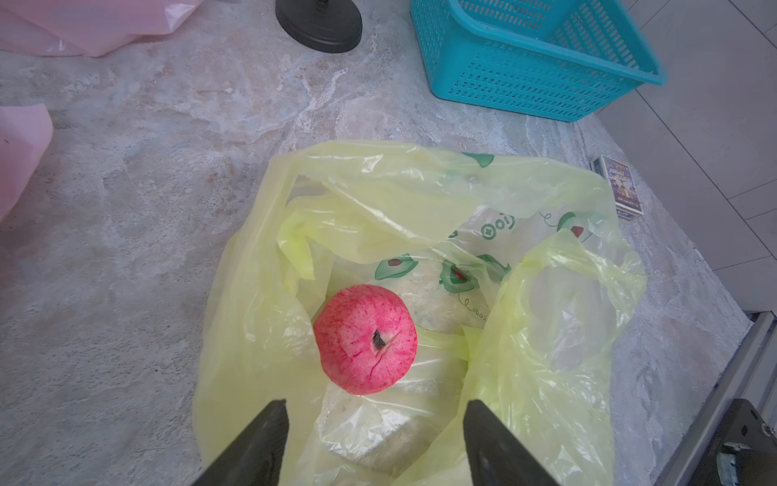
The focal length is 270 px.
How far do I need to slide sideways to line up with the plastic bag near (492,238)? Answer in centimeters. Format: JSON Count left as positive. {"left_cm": -10.7}
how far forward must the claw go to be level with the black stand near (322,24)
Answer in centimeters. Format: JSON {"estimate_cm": 36.0}
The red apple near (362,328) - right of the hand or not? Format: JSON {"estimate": false}
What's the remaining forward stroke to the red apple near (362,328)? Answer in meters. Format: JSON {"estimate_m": 0.070}
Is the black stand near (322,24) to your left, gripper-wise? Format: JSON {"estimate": true}
